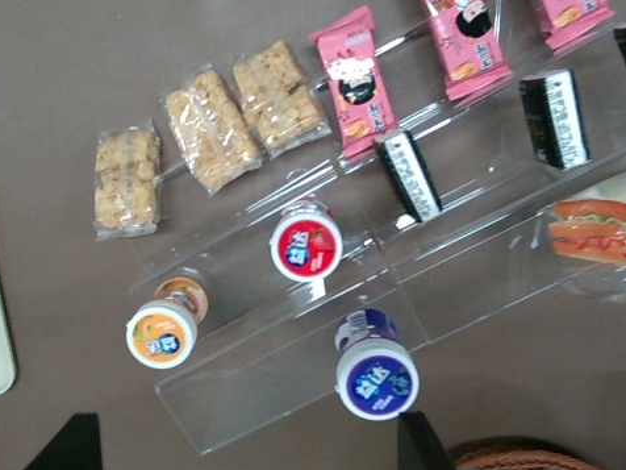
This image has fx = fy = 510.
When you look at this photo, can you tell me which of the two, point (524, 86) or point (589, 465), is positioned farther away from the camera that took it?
point (589, 465)

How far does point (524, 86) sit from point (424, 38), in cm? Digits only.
13.2

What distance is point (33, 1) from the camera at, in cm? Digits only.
50.8

